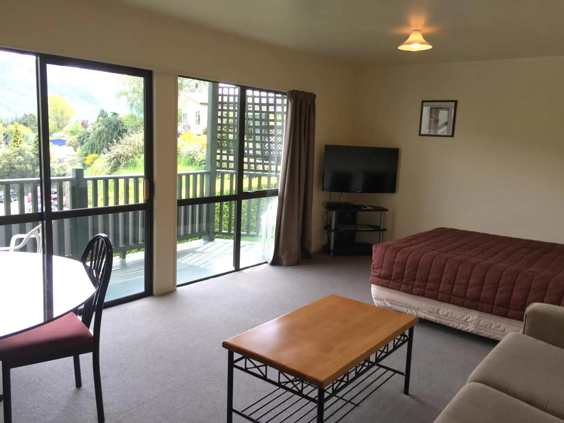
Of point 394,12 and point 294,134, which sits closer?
point 394,12

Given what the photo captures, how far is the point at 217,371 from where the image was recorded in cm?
283

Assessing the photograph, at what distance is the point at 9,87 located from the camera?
304cm

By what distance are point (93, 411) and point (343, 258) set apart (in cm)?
370

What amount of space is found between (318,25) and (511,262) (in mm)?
2419

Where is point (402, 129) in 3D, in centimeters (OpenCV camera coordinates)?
(151, -103, 578)

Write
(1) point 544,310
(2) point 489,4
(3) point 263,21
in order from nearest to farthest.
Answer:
(1) point 544,310 → (2) point 489,4 → (3) point 263,21

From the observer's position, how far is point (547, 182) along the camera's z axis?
4.82 meters

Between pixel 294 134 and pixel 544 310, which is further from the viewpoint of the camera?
pixel 294 134

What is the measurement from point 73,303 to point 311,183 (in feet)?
12.4

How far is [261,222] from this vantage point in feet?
17.1

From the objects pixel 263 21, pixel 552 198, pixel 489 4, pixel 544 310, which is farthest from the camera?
pixel 552 198

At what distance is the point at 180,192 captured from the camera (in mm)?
4266

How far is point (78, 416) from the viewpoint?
2.33 m

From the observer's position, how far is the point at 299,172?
523 cm

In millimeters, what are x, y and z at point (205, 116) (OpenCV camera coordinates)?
(-730, -907, 4395)

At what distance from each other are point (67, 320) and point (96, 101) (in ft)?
6.25

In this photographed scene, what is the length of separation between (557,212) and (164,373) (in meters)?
4.22

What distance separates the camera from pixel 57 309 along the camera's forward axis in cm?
184

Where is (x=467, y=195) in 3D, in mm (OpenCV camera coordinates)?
(2158, -182, 5332)

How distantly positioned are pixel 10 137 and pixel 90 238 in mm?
955

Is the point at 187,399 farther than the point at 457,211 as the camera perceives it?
No

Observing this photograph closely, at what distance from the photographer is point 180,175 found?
4.24m
